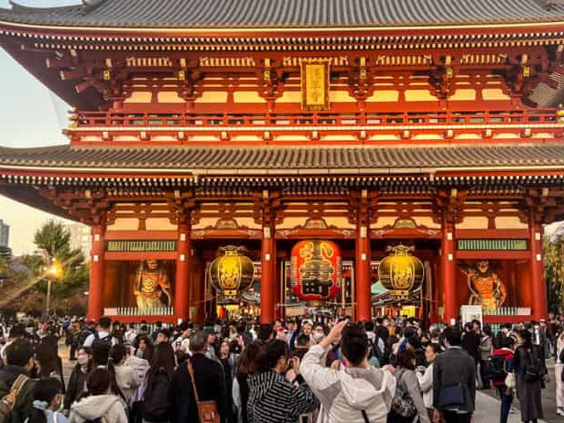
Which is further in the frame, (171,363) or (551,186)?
(551,186)

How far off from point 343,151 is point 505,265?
6.87m

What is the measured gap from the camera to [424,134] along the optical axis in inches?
773

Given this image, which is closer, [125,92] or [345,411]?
[345,411]

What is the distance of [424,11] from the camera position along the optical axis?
22893 mm

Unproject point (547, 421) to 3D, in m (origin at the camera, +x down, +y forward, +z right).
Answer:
(4.06, 11.54, 5.13)

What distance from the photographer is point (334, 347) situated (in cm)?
1021

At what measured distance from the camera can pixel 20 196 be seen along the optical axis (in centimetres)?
2077

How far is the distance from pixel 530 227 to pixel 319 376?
16569 mm

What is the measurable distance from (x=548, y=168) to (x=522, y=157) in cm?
96

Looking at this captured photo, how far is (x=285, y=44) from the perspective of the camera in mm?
19030

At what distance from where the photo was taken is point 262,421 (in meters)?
5.37

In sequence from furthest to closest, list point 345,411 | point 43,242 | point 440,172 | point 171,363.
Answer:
1. point 43,242
2. point 440,172
3. point 171,363
4. point 345,411

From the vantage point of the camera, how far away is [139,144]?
20.1 metres

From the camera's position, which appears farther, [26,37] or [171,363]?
[26,37]

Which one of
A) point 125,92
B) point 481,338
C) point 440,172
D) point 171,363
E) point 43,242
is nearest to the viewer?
point 171,363

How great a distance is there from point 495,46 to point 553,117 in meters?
3.24

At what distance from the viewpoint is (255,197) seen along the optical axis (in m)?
19.5

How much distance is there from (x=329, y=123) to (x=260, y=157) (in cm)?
285

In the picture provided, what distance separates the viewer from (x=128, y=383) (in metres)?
8.63

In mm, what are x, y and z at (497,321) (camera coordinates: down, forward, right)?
(3478, 18812, 6812)

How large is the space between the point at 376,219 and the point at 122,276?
8.97m

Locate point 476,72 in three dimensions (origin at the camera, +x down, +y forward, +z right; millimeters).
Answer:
(-4737, 20145, 6644)
